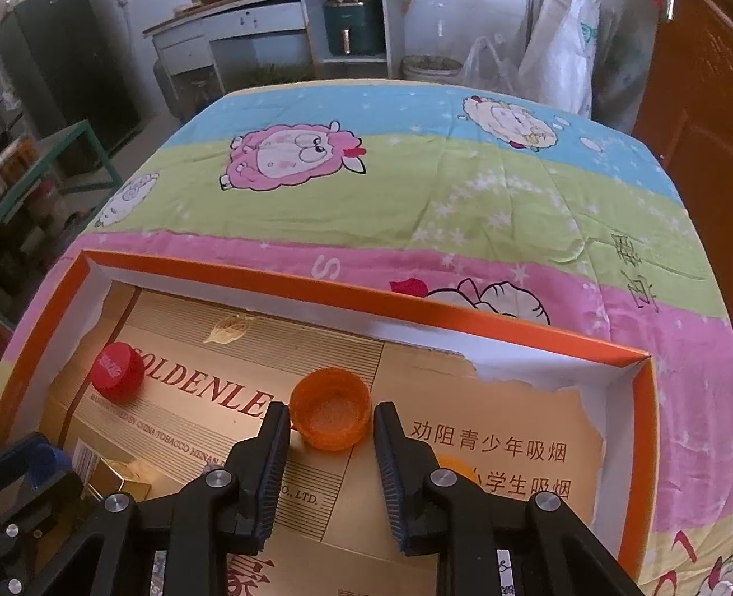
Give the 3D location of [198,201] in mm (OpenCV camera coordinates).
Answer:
(-121, -73, 226)

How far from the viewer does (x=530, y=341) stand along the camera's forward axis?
11.8cm

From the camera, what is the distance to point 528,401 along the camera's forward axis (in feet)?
0.407

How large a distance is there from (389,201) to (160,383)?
162 millimetres

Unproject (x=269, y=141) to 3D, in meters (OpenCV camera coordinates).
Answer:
(-0.081, -0.137, 0.268)

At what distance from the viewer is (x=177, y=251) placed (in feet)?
0.642

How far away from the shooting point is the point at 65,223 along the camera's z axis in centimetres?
120.5

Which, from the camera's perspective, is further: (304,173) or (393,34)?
(393,34)

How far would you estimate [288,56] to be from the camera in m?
1.416

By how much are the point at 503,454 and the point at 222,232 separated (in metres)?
0.194

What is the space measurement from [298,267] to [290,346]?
49 millimetres

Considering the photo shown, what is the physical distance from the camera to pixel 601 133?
10.85 inches

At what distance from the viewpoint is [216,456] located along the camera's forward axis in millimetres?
117

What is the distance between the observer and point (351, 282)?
0.169m

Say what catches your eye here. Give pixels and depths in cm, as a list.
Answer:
- cartoon-sheep cloth [397,192]: 21.0 cm
- orange bottle cap [331,407]: 12.5 cm

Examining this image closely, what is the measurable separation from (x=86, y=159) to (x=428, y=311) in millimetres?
2562

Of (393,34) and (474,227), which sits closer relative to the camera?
(474,227)

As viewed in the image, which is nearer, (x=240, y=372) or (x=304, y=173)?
(x=240, y=372)
